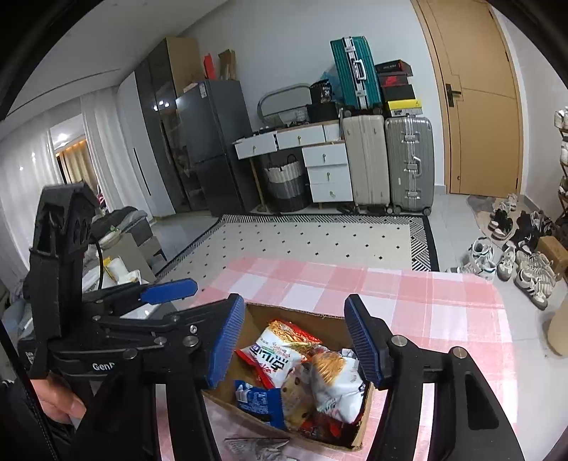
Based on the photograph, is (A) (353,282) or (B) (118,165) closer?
(A) (353,282)

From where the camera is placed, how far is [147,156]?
269.1 cm

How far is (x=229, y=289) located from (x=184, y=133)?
2.511 m

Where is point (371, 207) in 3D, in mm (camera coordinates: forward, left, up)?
(1919, -725, 342)

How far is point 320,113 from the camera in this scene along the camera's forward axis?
1648mm

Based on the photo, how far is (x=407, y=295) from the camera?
0.418 meters

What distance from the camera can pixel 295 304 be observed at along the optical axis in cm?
49.2

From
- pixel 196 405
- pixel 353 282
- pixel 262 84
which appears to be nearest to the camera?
pixel 196 405

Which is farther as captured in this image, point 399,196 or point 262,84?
point 262,84

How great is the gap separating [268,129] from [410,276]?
1.963 metres

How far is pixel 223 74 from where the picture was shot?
1955 millimetres

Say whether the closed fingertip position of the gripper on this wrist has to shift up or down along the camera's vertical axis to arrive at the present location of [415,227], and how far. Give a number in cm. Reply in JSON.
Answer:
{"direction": "up", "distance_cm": 18.2}

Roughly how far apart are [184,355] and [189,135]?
276.4 centimetres

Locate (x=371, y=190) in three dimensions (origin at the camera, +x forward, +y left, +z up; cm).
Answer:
(180.1, -68.9, 47.9)

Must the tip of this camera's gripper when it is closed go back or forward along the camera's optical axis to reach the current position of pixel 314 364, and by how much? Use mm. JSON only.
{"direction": "forward", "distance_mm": 80}

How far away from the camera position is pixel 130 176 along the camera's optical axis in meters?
2.874

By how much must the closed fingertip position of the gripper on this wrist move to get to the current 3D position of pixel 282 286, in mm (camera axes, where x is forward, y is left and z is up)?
(424, 29, -70)

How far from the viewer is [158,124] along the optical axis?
231.4cm

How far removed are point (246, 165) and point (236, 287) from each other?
205.8 centimetres

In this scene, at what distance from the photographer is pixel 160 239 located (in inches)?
102.69

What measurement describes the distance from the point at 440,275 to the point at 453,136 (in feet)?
6.831

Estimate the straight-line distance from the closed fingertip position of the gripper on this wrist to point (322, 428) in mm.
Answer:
213

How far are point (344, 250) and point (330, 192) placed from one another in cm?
69.7

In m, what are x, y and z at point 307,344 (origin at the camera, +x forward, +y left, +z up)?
(0.298, -0.021, -0.147)

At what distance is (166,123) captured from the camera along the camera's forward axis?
89.33 inches

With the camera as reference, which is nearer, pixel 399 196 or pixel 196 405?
pixel 196 405

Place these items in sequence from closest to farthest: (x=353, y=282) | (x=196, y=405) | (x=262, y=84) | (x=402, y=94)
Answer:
(x=196, y=405) → (x=353, y=282) → (x=402, y=94) → (x=262, y=84)
